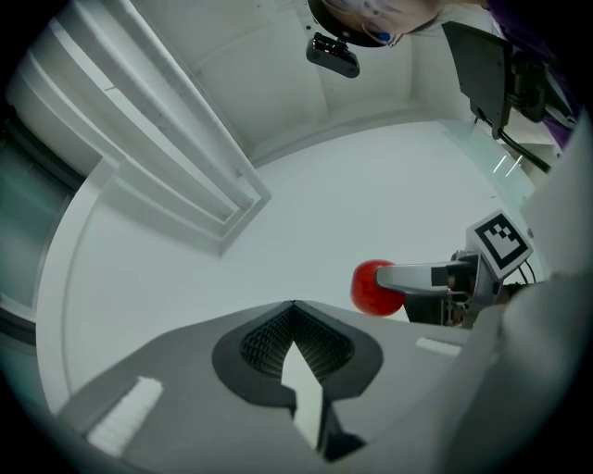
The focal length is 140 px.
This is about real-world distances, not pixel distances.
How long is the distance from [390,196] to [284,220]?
2.417 feet

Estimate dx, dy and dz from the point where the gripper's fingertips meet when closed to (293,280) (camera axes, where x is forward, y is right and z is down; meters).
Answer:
(0.713, -0.025, 0.209)

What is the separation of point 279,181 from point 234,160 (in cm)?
46.6

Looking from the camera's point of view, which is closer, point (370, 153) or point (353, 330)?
point (353, 330)

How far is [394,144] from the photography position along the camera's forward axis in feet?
3.037

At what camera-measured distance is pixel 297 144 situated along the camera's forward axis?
1442 mm

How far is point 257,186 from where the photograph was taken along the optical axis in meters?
1.016

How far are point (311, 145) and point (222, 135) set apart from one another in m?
0.897

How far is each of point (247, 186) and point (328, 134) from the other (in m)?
1.082

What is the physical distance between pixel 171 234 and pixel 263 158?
4.401 feet

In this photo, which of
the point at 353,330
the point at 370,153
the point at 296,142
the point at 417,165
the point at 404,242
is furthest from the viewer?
the point at 296,142

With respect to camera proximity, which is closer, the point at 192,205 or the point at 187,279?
the point at 187,279

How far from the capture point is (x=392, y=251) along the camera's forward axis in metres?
0.676

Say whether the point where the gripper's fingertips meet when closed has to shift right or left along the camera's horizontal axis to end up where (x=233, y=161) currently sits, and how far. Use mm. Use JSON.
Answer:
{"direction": "left", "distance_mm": 409}

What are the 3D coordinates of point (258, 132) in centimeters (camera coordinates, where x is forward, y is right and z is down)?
(160.4, -50.0, -140.6)

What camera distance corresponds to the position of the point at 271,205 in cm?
110.7

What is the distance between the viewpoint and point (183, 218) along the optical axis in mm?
832

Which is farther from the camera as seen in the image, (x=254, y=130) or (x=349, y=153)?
(x=254, y=130)

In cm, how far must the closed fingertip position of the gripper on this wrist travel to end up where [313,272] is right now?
71.3

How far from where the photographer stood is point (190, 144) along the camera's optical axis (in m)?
0.606

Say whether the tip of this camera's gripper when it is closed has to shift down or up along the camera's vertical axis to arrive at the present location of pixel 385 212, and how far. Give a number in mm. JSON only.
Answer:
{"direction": "up", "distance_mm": 202}

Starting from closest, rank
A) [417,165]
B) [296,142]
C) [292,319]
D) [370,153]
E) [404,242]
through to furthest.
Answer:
[292,319], [404,242], [417,165], [370,153], [296,142]

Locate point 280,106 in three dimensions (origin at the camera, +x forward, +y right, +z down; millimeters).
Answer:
(1362, -196, -1615)

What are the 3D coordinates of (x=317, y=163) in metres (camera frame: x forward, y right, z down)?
(1.109, 0.181, -0.628)

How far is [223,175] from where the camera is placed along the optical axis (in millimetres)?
865

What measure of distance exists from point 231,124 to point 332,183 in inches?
61.38

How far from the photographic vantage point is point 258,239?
1.027 meters
